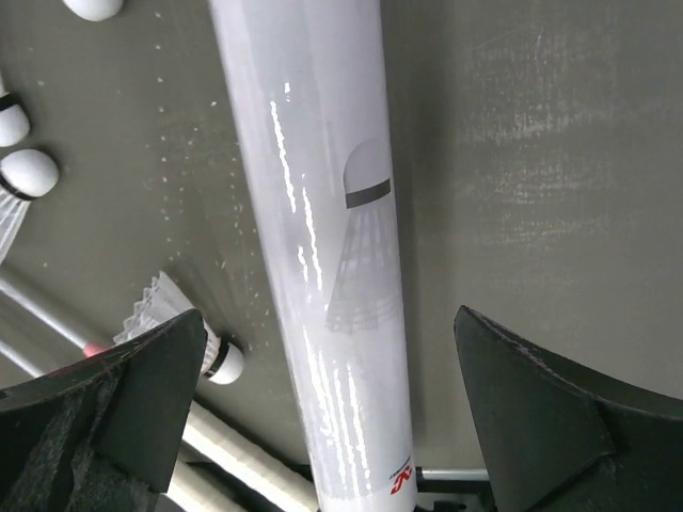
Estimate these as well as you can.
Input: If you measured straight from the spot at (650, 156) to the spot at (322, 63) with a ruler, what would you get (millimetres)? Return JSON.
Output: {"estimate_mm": 160}
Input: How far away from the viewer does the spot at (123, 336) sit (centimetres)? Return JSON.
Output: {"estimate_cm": 27.5}
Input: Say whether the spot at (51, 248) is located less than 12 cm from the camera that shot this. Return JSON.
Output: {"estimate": false}
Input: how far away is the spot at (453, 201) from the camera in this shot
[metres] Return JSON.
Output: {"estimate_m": 0.219}
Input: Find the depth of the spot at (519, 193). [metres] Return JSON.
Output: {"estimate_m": 0.211}
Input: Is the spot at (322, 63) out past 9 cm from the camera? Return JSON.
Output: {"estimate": true}
